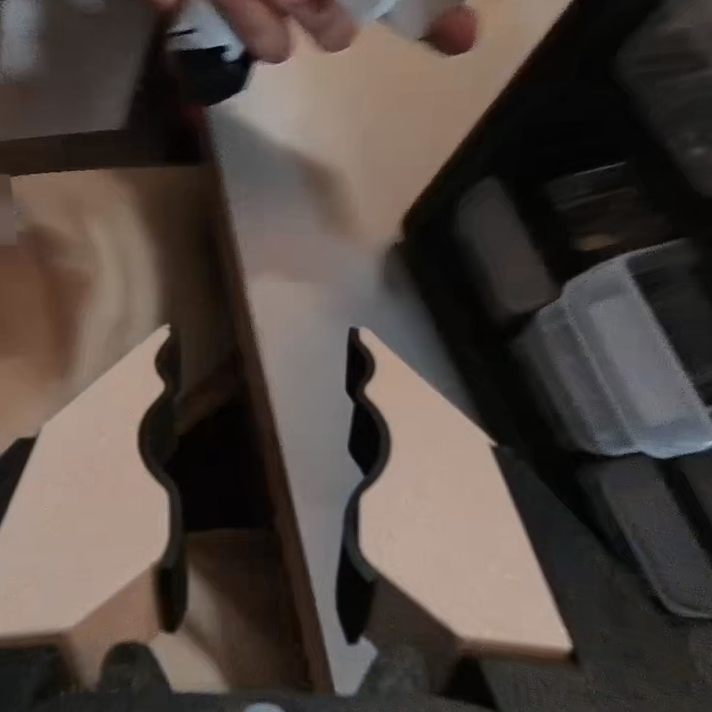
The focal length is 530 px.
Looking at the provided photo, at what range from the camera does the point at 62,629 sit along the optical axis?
5.6 centimetres

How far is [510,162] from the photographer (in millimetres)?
212

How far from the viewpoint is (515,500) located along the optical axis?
0.281 ft

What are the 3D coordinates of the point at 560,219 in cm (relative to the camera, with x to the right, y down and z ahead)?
(6.9, -4.7, 20.7)

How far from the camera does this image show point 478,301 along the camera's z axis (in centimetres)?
25.1

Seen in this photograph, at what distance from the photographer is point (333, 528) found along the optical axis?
0.702 feet

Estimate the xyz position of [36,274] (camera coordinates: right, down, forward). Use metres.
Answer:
(-0.187, -0.046, 0.278)

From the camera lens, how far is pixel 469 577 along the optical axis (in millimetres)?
72

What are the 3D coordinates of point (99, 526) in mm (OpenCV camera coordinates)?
(-38, 25, 69)

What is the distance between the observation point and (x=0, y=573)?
0.061 meters

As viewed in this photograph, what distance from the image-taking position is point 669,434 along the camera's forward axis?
0.157 m

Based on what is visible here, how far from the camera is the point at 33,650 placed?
0.054 meters
